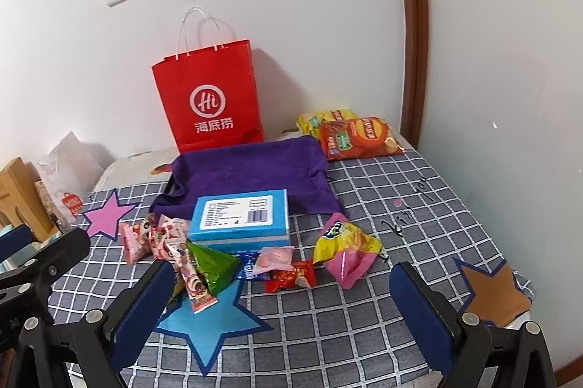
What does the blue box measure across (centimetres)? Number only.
9.6

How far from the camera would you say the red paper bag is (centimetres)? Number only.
53.7

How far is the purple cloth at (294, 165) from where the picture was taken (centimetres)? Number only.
57.8

